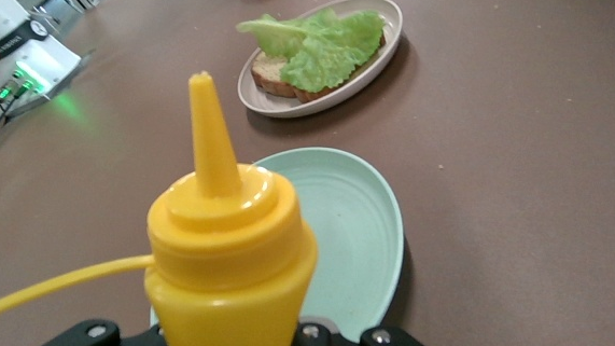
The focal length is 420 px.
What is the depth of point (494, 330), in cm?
21.8
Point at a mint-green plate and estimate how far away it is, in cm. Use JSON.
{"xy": [350, 207], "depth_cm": 31.1}
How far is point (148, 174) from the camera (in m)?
0.505
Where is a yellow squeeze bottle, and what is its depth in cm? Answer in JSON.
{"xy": [235, 250], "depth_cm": 8.8}
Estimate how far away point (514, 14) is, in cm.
38.6
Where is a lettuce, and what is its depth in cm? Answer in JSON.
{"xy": [323, 45], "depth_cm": 42.7}
